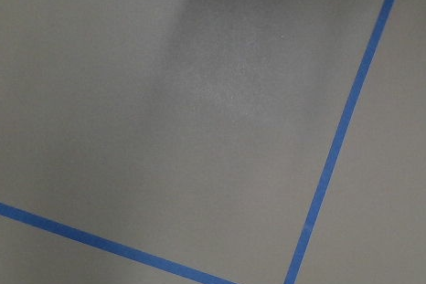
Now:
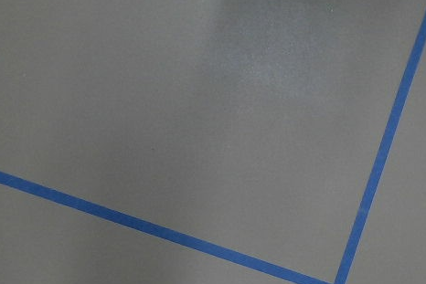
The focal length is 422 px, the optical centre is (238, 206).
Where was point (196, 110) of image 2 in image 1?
[148, 125]
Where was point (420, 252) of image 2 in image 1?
[359, 267]
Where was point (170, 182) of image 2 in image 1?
[120, 196]
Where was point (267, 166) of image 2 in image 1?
[217, 183]
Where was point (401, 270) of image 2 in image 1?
out of view
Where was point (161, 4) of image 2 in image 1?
[115, 19]
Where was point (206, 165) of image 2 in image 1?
[156, 180]
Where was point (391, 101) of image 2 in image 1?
[336, 124]
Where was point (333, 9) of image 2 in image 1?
[283, 35]
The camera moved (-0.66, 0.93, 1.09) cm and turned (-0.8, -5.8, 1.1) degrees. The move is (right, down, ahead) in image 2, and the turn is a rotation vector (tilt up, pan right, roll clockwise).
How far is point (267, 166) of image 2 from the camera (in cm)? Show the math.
In image 1: (217, 183)
Lens distortion: small
Corrected for the turn = (217, 183) rotated by (0.8, 5.8, -1.1) degrees = (259, 177)
Disparity in y = 177 - 166 = 11 px
Pixels from centre = 177 - 206 = -29 px
Depth = (focal length * move down - pixels from centre * move ahead) / disparity = (422 * 0.93 - (-29) * 1.09) / 11 = (392.46 - (-31.61)) / 11 = 424.07 / 11 = 38.6 cm
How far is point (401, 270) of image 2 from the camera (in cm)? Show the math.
In image 1: out of view, so can't triangulate
Depth: about 39.5 cm
